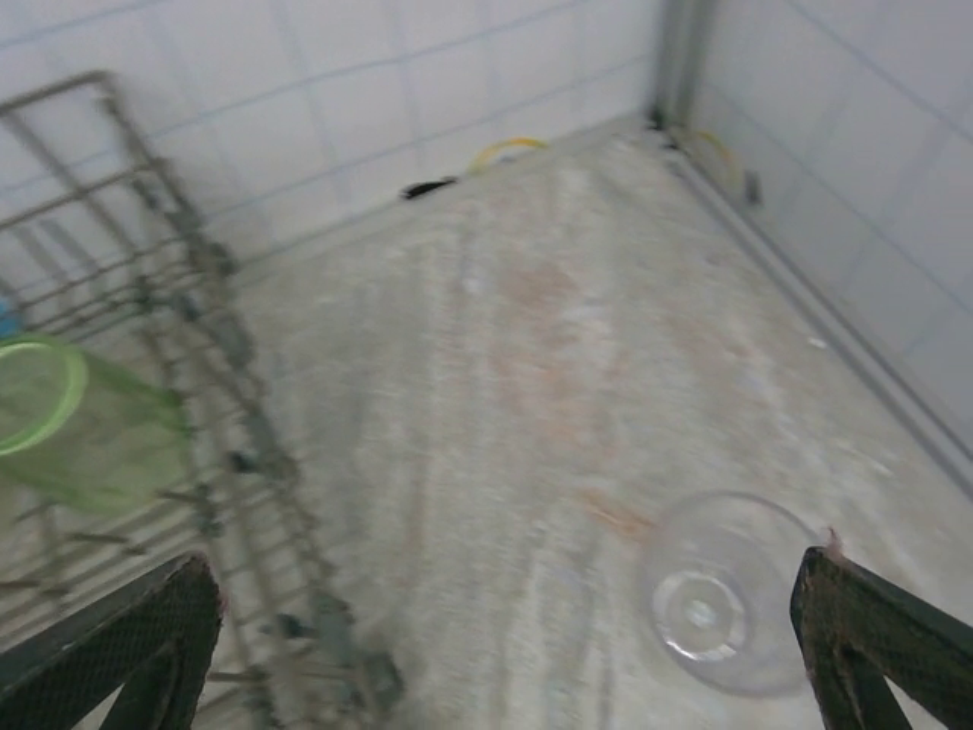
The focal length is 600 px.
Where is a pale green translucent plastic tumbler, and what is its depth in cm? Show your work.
Position in the image: (93, 437)
Opposite edges: (57, 501), (109, 363)
Size in the image = sqrt((109 - 57)**2 + (501 - 363)**2) = 147 px
Physical size ~ 7.9 cm
Depth = focal length * physical size / size in the image = 600 * 7.9 / 147 = 32.2 cm
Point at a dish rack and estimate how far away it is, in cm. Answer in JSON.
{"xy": [140, 292], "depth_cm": 42.7}
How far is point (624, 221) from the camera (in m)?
0.474
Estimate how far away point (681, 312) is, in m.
0.426
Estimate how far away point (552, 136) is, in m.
0.552
